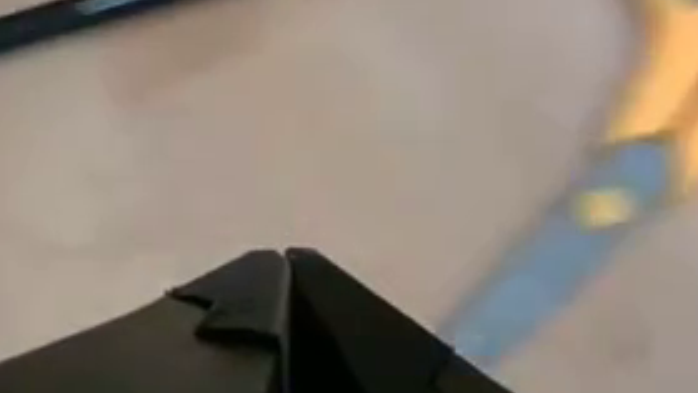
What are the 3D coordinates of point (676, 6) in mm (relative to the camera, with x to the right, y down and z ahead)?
(85, -51, 234)

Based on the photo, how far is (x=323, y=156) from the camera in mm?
226

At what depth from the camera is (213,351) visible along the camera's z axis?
7.2 cm

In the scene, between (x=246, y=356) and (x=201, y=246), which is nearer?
(x=246, y=356)

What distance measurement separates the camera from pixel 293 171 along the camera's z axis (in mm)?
224

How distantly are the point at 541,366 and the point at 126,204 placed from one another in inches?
4.49

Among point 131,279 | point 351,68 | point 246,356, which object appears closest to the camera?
point 246,356

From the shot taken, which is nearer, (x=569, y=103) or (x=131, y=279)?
(x=131, y=279)

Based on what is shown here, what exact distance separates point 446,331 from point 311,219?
0.04 meters

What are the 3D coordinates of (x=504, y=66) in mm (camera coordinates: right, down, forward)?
(42, -36, 237)

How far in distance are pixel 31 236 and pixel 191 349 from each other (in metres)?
0.16

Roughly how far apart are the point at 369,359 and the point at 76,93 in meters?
0.18

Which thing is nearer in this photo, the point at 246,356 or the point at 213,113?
the point at 246,356

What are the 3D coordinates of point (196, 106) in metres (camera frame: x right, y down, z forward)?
(-0.044, -0.026, 0.227)

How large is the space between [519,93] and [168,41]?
9.9 centimetres

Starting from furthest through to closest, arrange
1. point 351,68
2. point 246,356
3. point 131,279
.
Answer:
point 351,68
point 131,279
point 246,356

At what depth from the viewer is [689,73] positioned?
230 millimetres

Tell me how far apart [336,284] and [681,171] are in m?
0.16

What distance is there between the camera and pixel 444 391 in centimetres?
7.1

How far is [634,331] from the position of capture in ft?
0.72

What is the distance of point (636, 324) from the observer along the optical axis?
21.9 cm

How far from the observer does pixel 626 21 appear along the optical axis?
0.24 m

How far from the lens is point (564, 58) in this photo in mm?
238
